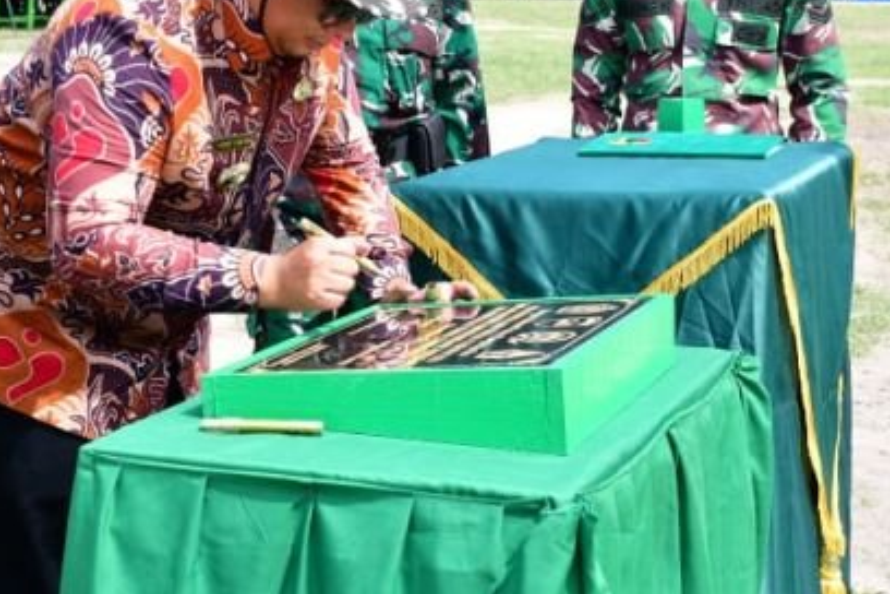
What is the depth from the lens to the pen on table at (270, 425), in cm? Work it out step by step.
Edge pixels: (199, 424), (324, 428)
Physical size across the line of sight ≈ 15.1 cm
Apparent size = √((324 - 199)² + (428 - 424)²) = 125 px
Focal length ≈ 1700 px
Distance from the camera = focal length · physical size / apparent size = 1700 · 15.1 / 125 = 205.4 cm
